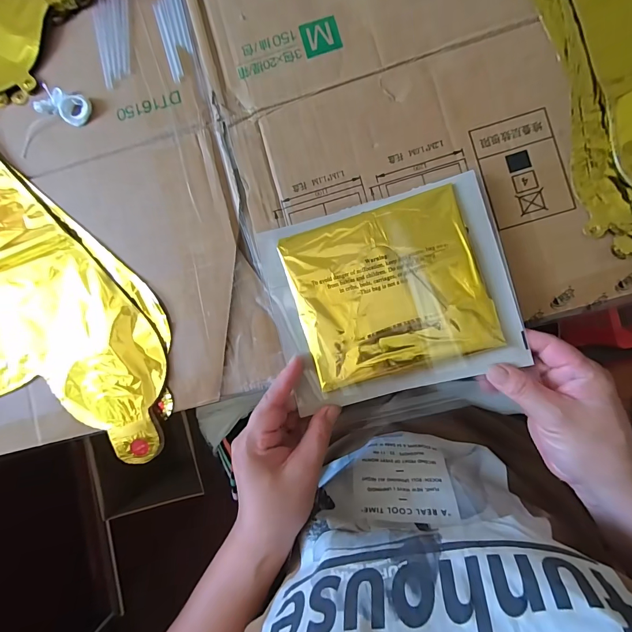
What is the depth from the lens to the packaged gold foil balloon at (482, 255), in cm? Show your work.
Edges: (278, 334), (509, 271)
Real span across the view ≈ 20.1 cm
Span in the image = √((509 - 278)² + (334 - 271)²) = 239 px
Focal length ≈ 360 px
Distance from the camera = focal length × real span / span in the image = 360 × 20.1 / 239 = 30.3 cm
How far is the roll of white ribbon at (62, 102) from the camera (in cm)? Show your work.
Edges: (33, 101), (88, 122)
Real span across the view ≈ 5.6 cm
Span in the image = √((88 - 33)² + (122 - 101)²) = 59 px
Distance from the camera = focal length × real span / span in the image = 360 × 5.6 / 59 = 34.2 cm
